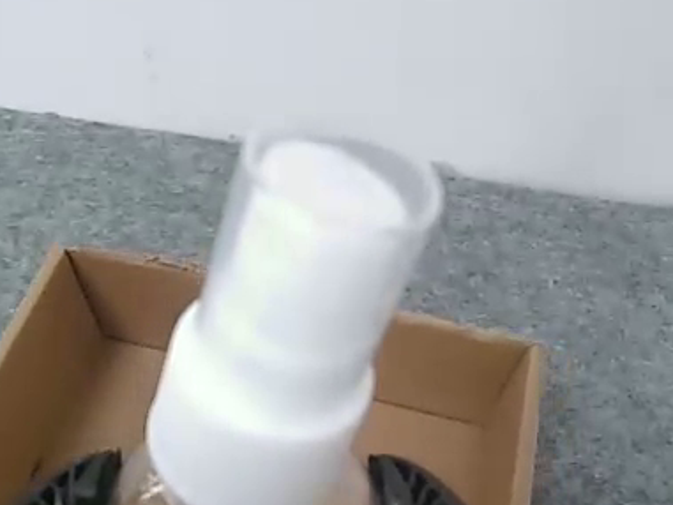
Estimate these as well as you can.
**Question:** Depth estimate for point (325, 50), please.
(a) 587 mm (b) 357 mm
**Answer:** b

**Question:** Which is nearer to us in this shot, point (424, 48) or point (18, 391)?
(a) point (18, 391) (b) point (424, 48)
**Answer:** a

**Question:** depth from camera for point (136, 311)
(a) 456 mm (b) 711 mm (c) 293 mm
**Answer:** c

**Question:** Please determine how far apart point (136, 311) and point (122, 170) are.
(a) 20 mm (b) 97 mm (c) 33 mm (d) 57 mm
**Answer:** b

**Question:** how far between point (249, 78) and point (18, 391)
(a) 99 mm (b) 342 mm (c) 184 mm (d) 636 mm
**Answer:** c

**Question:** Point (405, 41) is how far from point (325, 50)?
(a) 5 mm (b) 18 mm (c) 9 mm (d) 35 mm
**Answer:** d

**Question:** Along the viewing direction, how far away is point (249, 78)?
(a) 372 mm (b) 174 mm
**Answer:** a

